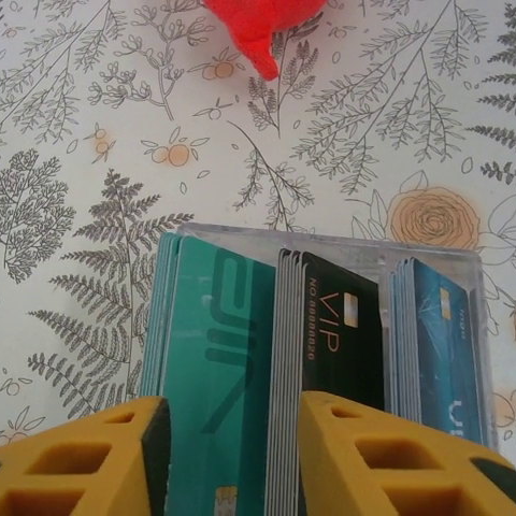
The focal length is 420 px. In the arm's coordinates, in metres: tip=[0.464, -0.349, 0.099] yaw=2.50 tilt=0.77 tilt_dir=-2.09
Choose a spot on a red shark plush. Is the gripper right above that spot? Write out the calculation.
Red shark plush: pixel (252, 20)
Spot straight below the gripper: (247, 410)
Gap right in the picture ~ 0.006 m
Gap up in the picture ~ 0.171 m
Picture right, in the arm's axes = (cos(yaw), sin(yaw)) = (cos(2.50), sin(2.50)) = (-0.801, 0.598)
Picture up, in the arm's axes = (-sin(yaw), cos(yaw)) = (-0.598, -0.801)
Move = gap right * picture right + gap up * picture up = 0.006 * (-0.801, 0.598) + 0.171 * (-0.598, -0.801) = (-0.107, -0.133) m
Target = tip + move = (0.464, -0.349) + (-0.107, -0.133) = (0.357, -0.482) m
Distance to move = sqrt((-0.107)**2 + (-0.133)**2) = 0.171 m
Lined up (within 0.02 m)? 0.171 >= 0.02, so no
